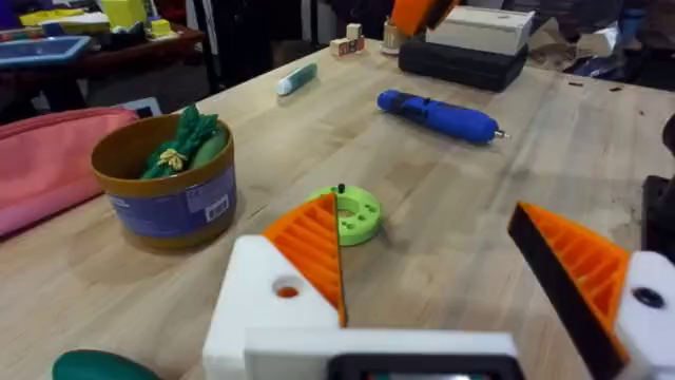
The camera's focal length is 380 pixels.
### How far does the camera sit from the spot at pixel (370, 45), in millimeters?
It's 1017mm away.

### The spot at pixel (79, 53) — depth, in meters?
1.236m, roughly.

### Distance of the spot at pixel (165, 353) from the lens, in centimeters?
About 31.2cm from the camera.

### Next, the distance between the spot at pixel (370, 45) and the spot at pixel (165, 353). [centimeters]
Approximately 90.7cm.

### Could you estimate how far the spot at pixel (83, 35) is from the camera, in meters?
It's roughly 1.406m from the lens.

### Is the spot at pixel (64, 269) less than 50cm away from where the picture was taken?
yes

